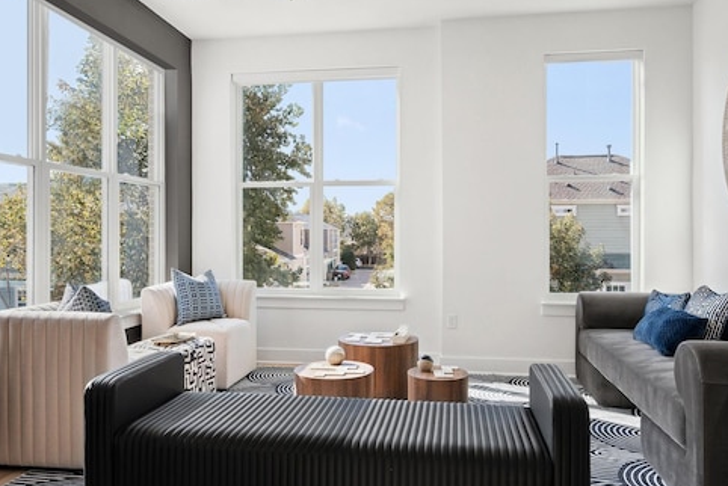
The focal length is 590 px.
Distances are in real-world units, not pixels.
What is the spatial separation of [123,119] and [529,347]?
3739 millimetres

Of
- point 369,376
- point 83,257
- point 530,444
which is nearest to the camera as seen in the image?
point 530,444

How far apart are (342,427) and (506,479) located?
21.9 inches

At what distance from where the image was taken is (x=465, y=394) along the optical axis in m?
3.39

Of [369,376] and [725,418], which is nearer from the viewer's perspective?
[725,418]

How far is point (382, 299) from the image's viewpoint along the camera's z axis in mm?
5197

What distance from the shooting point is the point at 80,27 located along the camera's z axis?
13.2ft

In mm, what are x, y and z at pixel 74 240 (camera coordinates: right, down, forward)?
(-1965, -17, 3993)

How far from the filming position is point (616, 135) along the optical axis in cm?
485

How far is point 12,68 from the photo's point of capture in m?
3.38

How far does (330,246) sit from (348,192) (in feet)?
1.72

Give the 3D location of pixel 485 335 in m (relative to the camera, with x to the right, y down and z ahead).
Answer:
(1.00, 0.77, 4.91)

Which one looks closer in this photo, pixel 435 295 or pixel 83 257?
pixel 83 257

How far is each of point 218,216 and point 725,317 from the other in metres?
4.03

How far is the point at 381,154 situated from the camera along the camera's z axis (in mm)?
5314

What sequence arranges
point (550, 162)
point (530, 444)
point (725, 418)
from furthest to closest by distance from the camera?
1. point (550, 162)
2. point (725, 418)
3. point (530, 444)

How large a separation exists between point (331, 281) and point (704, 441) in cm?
352

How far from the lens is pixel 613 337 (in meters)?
3.85

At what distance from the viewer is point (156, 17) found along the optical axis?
4.76m

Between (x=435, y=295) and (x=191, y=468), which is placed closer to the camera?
(x=191, y=468)

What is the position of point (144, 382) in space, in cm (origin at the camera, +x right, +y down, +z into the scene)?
(-82, 52, 222)

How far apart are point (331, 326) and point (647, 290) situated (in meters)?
2.63

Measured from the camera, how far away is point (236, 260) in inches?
215
